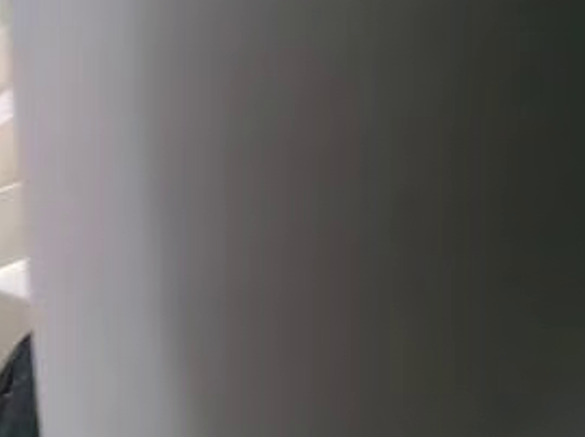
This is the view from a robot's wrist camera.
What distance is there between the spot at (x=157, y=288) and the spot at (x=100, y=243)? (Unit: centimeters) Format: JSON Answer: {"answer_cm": 0.6}
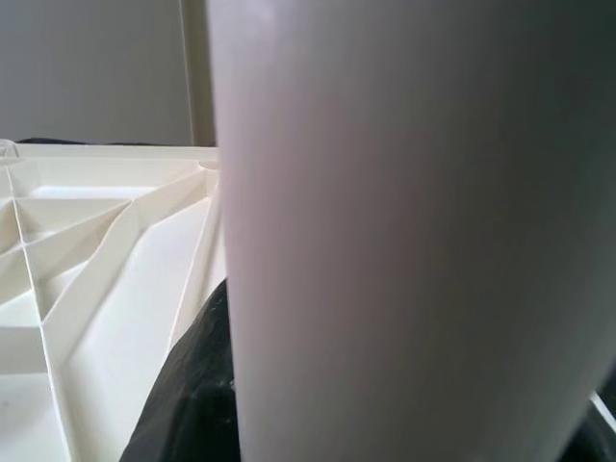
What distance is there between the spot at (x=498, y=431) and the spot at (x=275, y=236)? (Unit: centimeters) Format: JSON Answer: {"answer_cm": 5.2}
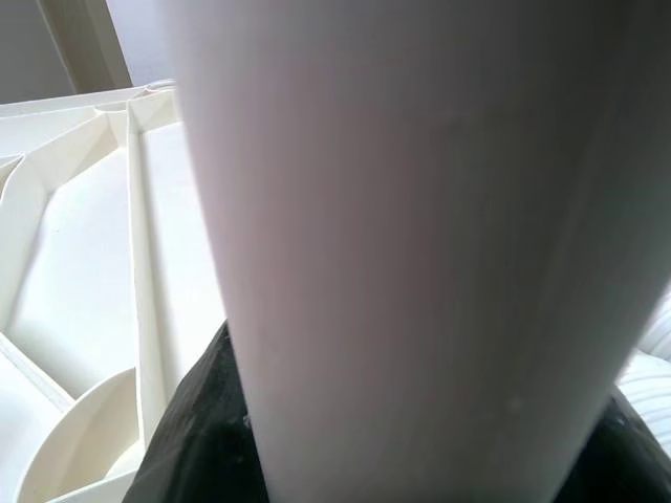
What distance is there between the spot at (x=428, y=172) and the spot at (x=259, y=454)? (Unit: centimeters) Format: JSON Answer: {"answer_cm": 4.7}
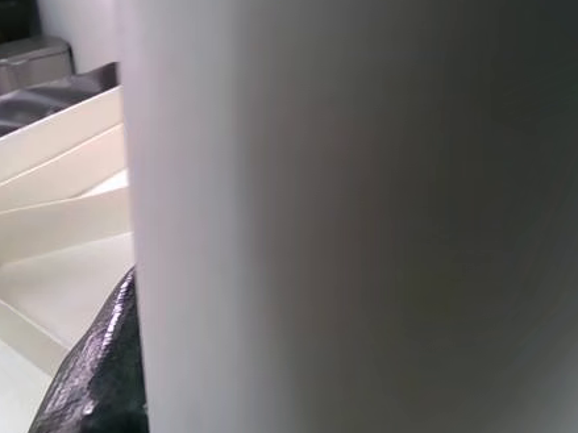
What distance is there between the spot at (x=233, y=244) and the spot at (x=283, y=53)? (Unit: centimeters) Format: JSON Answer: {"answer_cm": 2.0}
